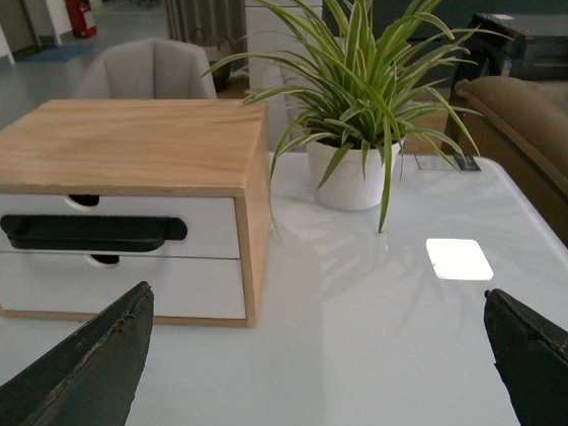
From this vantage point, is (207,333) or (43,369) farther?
(207,333)

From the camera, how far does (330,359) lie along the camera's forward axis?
48.3 centimetres

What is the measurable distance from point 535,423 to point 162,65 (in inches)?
52.36

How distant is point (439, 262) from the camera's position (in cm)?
62.9

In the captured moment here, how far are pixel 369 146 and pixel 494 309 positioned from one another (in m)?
0.578

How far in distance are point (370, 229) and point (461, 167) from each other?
339 mm

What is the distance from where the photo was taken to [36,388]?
0.065m

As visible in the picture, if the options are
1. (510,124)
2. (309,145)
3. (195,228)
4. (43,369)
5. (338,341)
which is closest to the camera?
(43,369)

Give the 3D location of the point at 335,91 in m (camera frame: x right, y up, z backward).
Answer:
(0.083, 0.196, -0.647)

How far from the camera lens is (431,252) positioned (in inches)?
25.52

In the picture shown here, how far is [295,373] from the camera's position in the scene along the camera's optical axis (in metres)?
0.467

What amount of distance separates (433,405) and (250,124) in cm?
40.0

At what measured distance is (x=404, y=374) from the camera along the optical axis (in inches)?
18.35

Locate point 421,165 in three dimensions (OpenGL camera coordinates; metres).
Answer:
(0.312, 0.108, -0.910)

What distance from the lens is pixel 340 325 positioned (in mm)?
527

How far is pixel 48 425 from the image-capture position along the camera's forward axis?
6.2cm

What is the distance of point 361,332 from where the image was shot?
51.8 centimetres

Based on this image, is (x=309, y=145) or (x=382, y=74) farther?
(x=309, y=145)

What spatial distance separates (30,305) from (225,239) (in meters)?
0.288

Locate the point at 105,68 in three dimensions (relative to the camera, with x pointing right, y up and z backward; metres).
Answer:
(-0.538, 0.438, -1.209)

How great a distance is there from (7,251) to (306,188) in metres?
0.521

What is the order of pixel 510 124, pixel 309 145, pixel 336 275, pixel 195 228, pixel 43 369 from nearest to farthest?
pixel 43 369 < pixel 195 228 < pixel 336 275 < pixel 309 145 < pixel 510 124

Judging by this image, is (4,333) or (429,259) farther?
(429,259)
